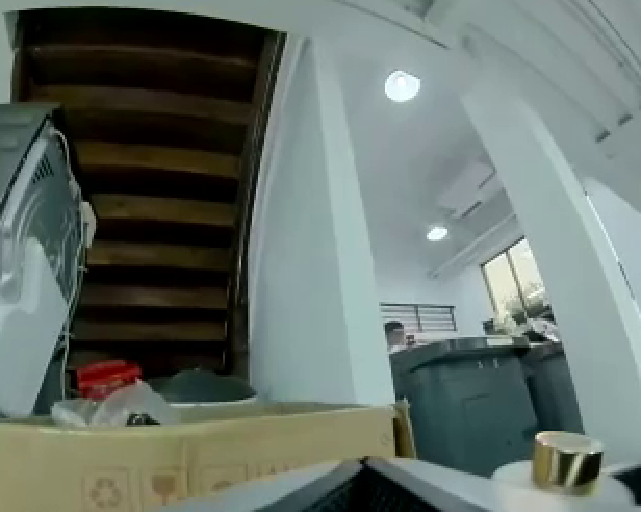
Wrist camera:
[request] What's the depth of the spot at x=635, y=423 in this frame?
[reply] 0.58 m
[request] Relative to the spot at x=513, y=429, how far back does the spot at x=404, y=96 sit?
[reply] 3.26 m
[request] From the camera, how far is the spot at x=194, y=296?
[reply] 1.89 m
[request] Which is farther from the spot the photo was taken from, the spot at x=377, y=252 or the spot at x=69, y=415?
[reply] the spot at x=377, y=252
